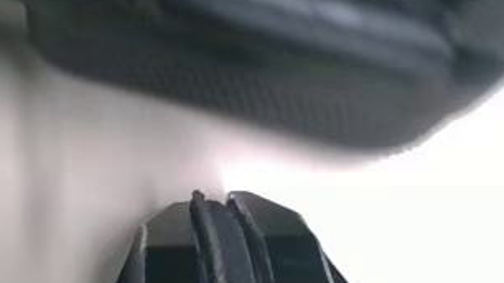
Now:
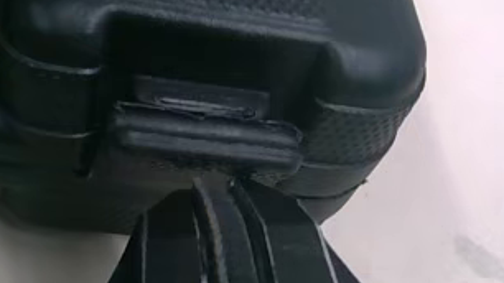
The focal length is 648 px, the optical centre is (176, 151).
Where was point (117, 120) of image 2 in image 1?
moved
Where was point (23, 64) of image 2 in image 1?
moved
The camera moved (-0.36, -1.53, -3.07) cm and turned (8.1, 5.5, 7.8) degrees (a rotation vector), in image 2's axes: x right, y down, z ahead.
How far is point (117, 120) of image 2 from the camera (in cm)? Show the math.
In image 1: it moved, so can't triangulate
Depth by eye ≈ 9.4 cm
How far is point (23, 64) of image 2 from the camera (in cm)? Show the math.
In image 1: it moved, so can't triangulate
Depth by eye ≈ 8.8 cm
